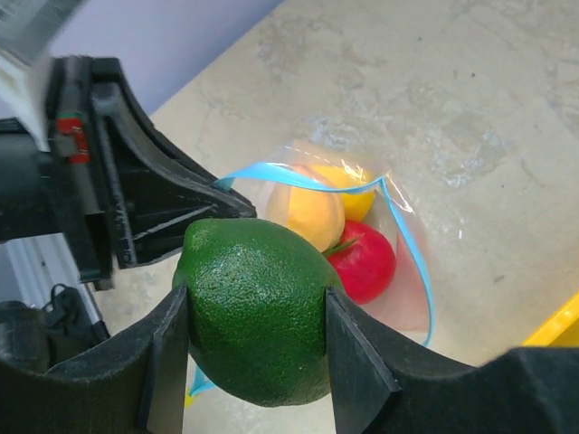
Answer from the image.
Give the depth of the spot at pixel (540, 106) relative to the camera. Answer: 0.420m
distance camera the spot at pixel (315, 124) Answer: 0.492m
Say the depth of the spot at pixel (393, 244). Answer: 0.411m
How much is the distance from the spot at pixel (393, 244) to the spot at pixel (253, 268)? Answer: 0.306m
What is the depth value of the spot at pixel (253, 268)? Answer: 0.129m
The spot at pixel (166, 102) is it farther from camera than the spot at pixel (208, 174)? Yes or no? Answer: yes
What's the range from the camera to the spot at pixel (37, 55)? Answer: 0.131m
